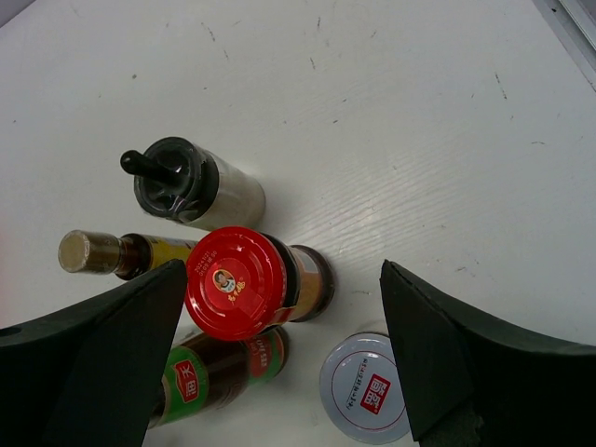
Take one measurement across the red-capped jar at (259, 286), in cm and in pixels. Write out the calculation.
Actual size ≈ 5.5 cm
Edge pixels: (259, 233), (259, 332)
Apparent size = 332 − 233 = 99 px
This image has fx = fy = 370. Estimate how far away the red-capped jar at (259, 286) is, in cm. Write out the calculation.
Distance from the camera = focal length × actual size / apparent size = 370 × 5.5 / 99 = 20.6 cm
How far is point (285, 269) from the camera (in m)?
0.208
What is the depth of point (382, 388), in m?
0.210
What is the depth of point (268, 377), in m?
0.294
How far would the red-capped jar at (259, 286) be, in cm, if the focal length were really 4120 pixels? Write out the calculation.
Distance from the camera = focal length × actual size / apparent size = 4120 × 5.5 / 99 = 228.9 cm
